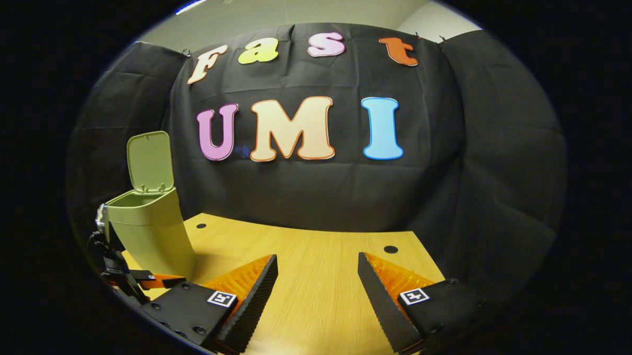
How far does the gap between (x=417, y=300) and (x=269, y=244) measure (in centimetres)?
57.0

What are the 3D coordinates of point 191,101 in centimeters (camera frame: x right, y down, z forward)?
(-70.0, -51.8, 70.1)

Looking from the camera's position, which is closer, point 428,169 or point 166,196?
point 166,196

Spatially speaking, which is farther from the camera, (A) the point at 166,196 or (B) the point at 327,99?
(B) the point at 327,99

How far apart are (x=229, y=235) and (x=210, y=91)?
815 millimetres

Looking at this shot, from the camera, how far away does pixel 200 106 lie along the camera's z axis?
2.288 feet

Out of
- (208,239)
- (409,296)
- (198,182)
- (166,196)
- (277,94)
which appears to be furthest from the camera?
(198,182)

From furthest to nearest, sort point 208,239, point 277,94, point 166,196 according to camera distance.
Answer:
point 277,94, point 208,239, point 166,196

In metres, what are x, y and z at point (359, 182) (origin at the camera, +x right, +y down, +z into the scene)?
(0.156, 0.019, 0.612)

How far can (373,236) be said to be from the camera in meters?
0.598

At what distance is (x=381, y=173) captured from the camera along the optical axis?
1.947ft

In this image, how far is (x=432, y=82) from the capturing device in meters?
0.521

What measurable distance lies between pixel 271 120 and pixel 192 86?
679 millimetres

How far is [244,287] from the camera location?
0.255ft

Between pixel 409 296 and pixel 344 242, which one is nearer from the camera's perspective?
pixel 409 296

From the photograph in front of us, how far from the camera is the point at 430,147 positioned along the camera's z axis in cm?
55.2

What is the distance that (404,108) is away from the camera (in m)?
0.559

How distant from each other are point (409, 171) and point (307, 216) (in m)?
0.439

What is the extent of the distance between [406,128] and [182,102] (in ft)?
3.773

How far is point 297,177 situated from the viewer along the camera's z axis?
647mm

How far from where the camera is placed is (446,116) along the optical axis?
1.716 ft

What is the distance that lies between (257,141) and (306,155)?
0.212 meters

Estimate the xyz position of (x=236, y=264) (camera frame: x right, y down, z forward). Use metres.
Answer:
(-0.237, 0.285, 0.411)
